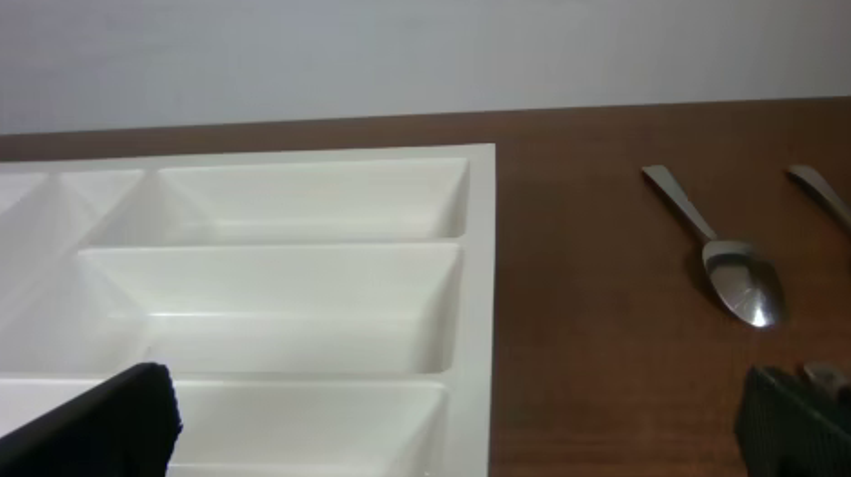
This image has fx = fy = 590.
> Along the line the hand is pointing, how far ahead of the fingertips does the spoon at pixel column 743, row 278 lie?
About 22.8 centimetres, forward only.
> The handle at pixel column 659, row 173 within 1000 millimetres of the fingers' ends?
Yes.
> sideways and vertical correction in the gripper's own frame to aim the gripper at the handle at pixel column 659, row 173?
The gripper should go 16.8 centimetres right and 12.4 centimetres down.
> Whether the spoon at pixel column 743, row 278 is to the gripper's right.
Yes.
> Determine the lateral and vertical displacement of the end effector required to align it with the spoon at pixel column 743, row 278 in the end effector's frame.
The alignment correction needed for the spoon at pixel column 743, row 278 in the end effector's frame is 17.7 centimetres right and 13.3 centimetres down.
